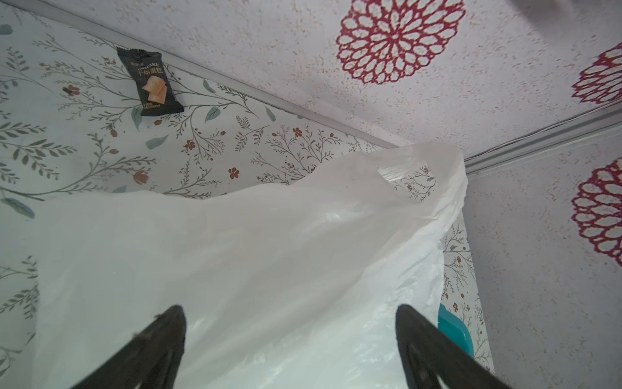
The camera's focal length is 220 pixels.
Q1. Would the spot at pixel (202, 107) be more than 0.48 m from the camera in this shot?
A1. Nope

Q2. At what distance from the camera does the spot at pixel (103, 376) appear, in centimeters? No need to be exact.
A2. About 6 cm

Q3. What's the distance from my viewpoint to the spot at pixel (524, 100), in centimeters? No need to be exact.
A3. About 42 cm

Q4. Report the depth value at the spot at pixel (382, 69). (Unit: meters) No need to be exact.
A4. About 0.38 m

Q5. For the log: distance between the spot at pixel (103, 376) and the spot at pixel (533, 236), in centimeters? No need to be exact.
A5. About 75 cm

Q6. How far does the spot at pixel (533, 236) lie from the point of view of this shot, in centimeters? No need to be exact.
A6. About 50 cm

